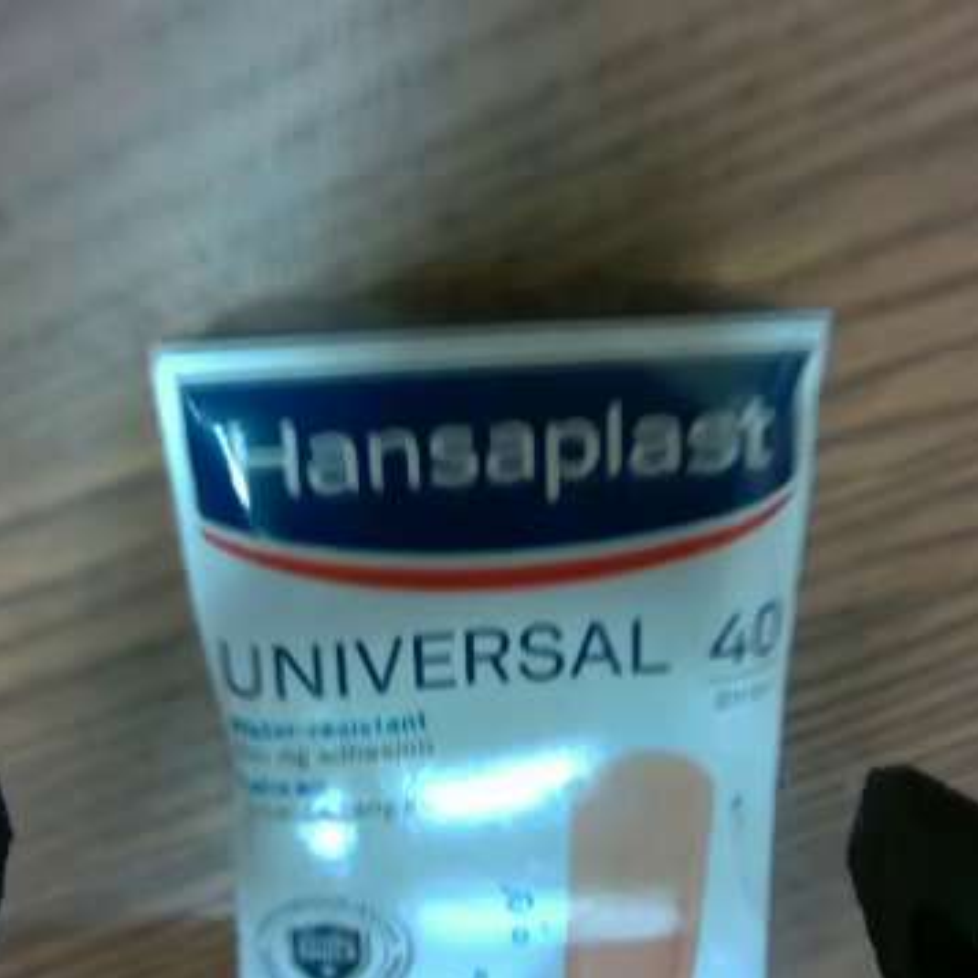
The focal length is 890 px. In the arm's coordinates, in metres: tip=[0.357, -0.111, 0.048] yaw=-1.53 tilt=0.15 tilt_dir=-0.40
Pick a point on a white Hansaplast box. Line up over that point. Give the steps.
White Hansaplast box: pixel (491, 631)
Spot straight below the gripper: (407, 731)
Gap right in the picture ≈ 0.011 m
Gap up in the picture ≈ 0.013 m
Picture right, in the arm's axes = (cos(yaw), sin(yaw)) = (cos(-1.53), sin(-1.53)) = (0.041, -0.999)
Picture up, in the arm's axes = (-sin(yaw), cos(yaw)) = (0.999, 0.041)
Move = gap right × picture right + gap up × picture up = 0.011 × (0.041, -0.999) + 0.013 × (0.999, 0.041) = (0.013, -0.010) m
Goal = tip + move = (0.357, -0.111) + (0.013, -0.010) = (0.370, -0.121) m
Distance to move = √(0.013² + (-0.010)²) = 0.016 m
Lined up already (within 0.02 m)? 0.016 < 0.02, so yes
